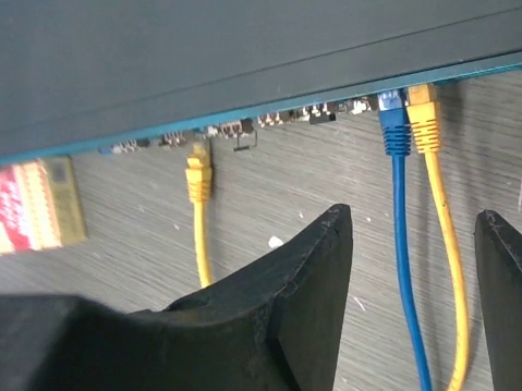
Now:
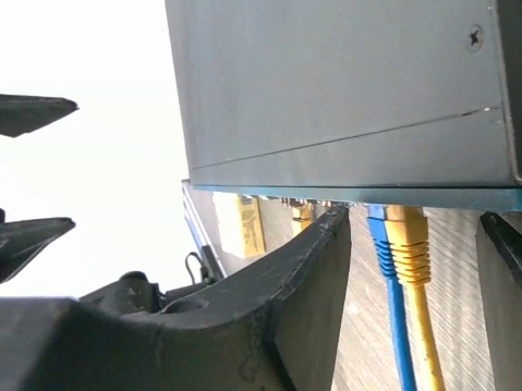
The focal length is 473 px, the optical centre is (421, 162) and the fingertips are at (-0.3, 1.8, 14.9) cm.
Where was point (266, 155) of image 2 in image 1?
[227, 79]
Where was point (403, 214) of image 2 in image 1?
[428, 96]
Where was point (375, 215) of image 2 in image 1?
[393, 106]
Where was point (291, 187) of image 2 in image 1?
[276, 102]
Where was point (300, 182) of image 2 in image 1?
[298, 91]
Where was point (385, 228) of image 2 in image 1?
[406, 112]
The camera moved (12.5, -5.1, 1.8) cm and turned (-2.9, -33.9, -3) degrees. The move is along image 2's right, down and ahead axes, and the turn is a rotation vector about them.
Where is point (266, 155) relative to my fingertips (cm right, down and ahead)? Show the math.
In image 1: (227, 79)
Lens distortion: small
Corrected for the turn = (227, 79) rotated by (2.9, 33.9, 3) degrees = (523, 56)
Disparity in x = 523 − 266 = 257 px
Pixels from centre = 523 − 421 = 102 px
Depth = (focal length × move right − pixels from centre × move ahead) ÷ disparity = (473 × 12.5 − 102 × 1.8) ÷ 257 = (5912.5 − 183.6) ÷ 257 = 5728.9 ÷ 257 = 22.3 cm
Right of the camera = (x − centre x) × depth ÷ focal length = (266 − 421) × 22.3 ÷ 473 = -7.3 cm
Down from the camera = (y − centre y) × depth ÷ focal length = (155 − 162) × 22.3 ÷ 473 = -0.3 cm
From the fingertips = (right, down, depth) − fingertips = (-7.3, -0.3, 22.3) − (-0.3, 1.8, 14.9) = (-7.0, -2.1, 7.4) cm
Would closing now pinch that exact spot? no
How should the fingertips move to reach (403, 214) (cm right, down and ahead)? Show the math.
In image 1: (428, 96)
Lens distortion: small
Corrected for the turn = (428, 96) rotated by (2.9, 33.9, 3) degrees = (756, 62)
Disparity in x = 756 − 403 = 353 px
Pixels from centre = 756 − 421 = 335 px
Depth = (focal length × move right − pixels from centre × move ahead) ÷ disparity = (473 × 12.5 − 335 × 1.8) ÷ 353 = (5912.5 − 603) ÷ 353 = 5309.5 ÷ 353 = 15.0 cm
Right of the camera = (x − centre x) × depth ÷ focal length = (403 − 421) × 15.0 ÷ 473 = -0.6 cm
Down from the camera = (y − centre y) × depth ÷ focal length = (214 − 162) × 15.0 ÷ 473 = 1.6 cm
From the fingertips = (right, down, depth) − fingertips = (-0.6, 1.6, 15.0) − (-0.3, 1.8, 14.9) = (-0.3, -0.2, 0.1) cm
Would closing now pinch that exact spot? yes
